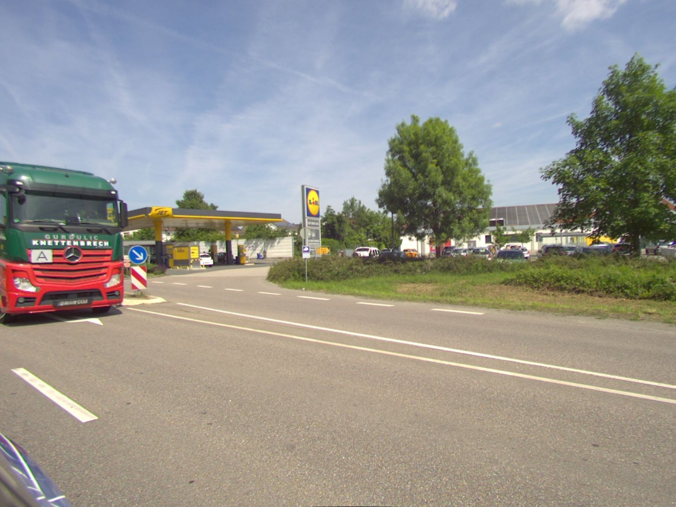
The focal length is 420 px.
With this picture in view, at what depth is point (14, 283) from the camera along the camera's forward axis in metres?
10.4

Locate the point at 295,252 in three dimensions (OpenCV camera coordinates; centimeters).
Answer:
(-654, -14, 6675)

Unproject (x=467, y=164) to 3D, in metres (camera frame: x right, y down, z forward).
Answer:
(6.72, -4.48, 21.54)

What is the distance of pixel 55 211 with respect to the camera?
12034 mm

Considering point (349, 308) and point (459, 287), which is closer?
point (349, 308)

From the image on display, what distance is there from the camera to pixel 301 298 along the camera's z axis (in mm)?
15711

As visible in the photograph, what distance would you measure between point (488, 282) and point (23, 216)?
1511cm

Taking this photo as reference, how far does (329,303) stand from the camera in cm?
1384

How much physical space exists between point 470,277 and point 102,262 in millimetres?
13479

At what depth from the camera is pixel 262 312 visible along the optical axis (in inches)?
467

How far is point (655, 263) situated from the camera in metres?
16.5

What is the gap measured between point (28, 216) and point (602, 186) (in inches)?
789

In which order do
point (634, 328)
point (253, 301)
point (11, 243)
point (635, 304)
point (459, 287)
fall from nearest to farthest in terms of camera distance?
1. point (634, 328)
2. point (11, 243)
3. point (635, 304)
4. point (253, 301)
5. point (459, 287)

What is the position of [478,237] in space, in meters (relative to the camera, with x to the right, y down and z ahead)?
(7.17, -0.79, 21.17)

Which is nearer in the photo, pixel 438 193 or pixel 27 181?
pixel 27 181

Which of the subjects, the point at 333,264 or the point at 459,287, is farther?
the point at 333,264

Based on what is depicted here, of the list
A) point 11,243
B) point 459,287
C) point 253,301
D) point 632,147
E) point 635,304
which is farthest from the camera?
point 632,147

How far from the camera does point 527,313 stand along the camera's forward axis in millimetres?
10226

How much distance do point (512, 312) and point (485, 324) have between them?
2209mm

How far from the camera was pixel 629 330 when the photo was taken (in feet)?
24.8

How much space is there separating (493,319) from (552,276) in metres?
6.94

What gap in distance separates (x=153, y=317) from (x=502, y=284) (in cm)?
1198

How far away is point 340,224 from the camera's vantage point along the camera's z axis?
256ft
